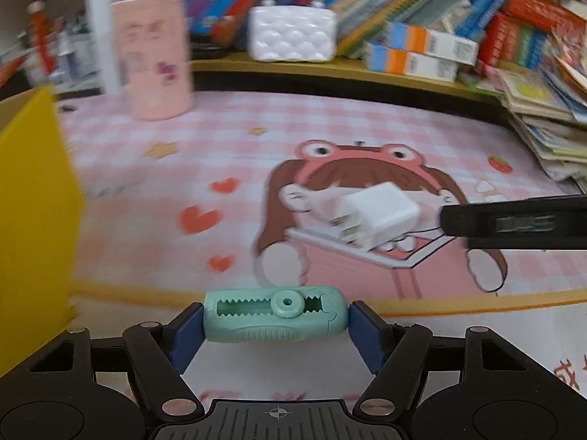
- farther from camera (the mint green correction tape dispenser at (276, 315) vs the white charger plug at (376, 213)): white charger plug
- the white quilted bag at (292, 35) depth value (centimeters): 43.7
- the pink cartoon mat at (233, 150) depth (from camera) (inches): 13.7
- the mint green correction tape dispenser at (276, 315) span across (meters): 0.022
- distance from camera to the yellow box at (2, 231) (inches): 5.1
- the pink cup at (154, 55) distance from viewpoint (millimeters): 346
